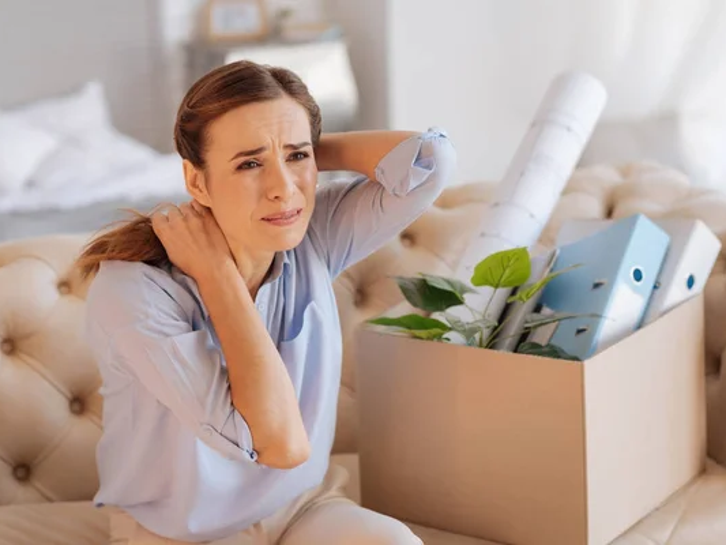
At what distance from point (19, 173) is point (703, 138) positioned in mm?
2329

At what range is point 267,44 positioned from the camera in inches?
202

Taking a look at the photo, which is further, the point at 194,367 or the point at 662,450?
the point at 662,450

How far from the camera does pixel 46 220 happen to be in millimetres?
3638

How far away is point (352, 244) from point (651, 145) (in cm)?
254

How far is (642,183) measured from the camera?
2121mm

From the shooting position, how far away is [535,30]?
168 inches

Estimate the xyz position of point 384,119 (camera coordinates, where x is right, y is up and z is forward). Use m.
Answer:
(0.10, 0.68, 5.17)

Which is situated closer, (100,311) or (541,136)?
(100,311)

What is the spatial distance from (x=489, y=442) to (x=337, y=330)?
0.26 m

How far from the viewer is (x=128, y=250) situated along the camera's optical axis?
4.70 feet

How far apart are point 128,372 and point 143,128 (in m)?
3.86

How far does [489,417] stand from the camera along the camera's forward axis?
61.9 inches

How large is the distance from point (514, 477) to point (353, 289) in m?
0.52

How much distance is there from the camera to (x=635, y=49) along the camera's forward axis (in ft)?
12.9

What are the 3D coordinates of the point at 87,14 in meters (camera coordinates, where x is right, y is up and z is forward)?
(-1.17, 1.10, 4.98)

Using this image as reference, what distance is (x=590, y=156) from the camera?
13.5ft

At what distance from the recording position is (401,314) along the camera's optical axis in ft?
5.74

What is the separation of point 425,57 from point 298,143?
3.56 m

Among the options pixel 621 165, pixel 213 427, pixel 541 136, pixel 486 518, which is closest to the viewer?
pixel 213 427

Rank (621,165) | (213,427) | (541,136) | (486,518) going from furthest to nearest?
1. (621,165)
2. (541,136)
3. (486,518)
4. (213,427)

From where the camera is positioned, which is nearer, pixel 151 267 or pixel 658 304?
pixel 151 267

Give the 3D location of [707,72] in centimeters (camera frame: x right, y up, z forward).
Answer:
(111, 64, 376)
